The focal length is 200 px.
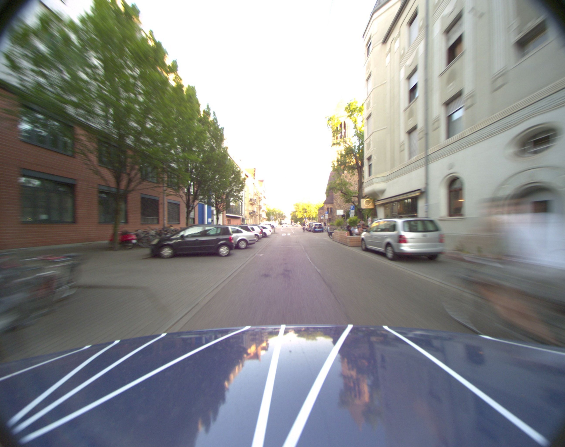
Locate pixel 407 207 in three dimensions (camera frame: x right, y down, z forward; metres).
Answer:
(11.67, -1.71, 18.77)

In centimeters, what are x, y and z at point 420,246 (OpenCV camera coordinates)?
(470, 71, 681)

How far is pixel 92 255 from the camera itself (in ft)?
30.5

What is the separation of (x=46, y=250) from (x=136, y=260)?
5681mm

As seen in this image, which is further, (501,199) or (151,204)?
(151,204)

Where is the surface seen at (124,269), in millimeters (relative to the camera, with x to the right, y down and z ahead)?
(-5759, 1565, 7175)

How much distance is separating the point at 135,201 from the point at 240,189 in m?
10.8

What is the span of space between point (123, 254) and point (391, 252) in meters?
12.3

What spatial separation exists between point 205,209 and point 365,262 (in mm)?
26708

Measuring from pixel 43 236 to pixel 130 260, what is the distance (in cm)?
546

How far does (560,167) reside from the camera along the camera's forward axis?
224 inches

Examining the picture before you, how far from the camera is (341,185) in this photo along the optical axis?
3338cm

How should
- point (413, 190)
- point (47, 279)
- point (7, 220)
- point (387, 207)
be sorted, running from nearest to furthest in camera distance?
point (47, 279), point (7, 220), point (413, 190), point (387, 207)

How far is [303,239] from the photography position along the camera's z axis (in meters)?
20.6

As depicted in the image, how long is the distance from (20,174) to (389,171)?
69.4ft

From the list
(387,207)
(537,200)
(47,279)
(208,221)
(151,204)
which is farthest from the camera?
(208,221)

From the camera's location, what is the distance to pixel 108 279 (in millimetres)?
5897

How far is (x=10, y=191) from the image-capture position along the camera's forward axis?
867cm

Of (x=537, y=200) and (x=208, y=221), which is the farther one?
(x=208, y=221)

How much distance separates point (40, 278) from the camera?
3275 mm

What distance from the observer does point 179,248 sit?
8.87m

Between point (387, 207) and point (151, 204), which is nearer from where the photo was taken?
point (387, 207)

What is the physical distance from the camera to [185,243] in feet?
29.6
